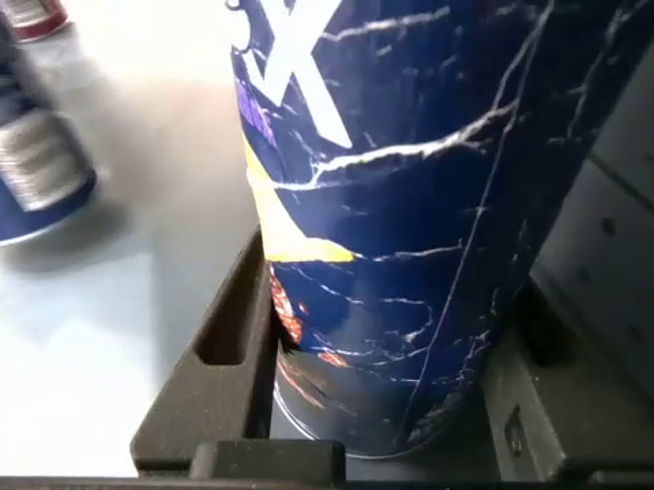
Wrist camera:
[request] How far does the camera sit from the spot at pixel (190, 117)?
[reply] Roughly 30.1 centimeters.
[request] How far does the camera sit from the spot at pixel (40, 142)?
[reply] Roughly 17.8 centimeters.
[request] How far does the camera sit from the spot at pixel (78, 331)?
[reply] Roughly 20.1 centimeters.
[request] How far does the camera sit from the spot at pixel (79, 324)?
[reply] Roughly 20.3 centimeters.
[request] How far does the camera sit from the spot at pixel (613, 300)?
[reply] Roughly 14.4 centimeters.
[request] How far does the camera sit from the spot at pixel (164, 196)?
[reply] Roughly 25.2 centimeters.
